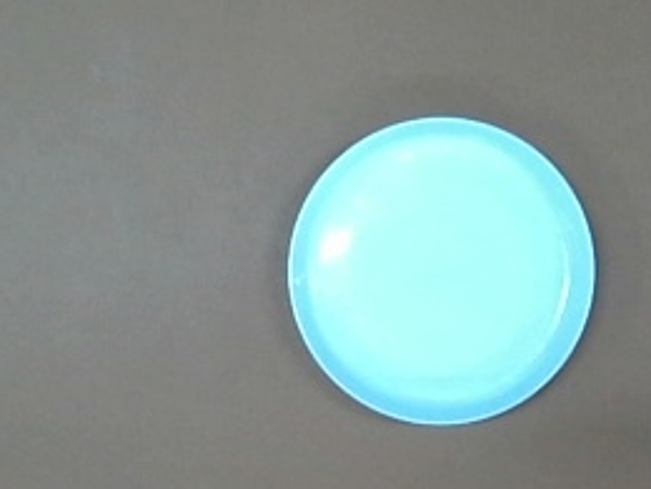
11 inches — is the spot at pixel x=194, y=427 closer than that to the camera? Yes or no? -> no
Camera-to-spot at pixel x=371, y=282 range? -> 23.8 inches
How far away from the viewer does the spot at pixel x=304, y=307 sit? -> 23.5 inches
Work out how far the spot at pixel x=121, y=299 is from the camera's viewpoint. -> 24.6 inches
